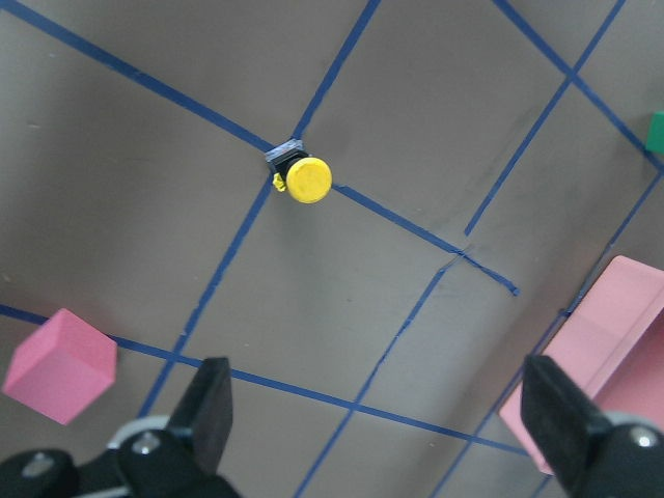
What two moves in the plane normal to the approach direction would put the TCP in line with the pink cube @ (63, 367) in millimetres? -> It needs 247 mm left and 110 mm down.
Ignoring left-right and up-down, how far ahead of the fingers along the approach axis is the pink cube @ (63, 367) in millimetres? -> Roughly 221 mm.
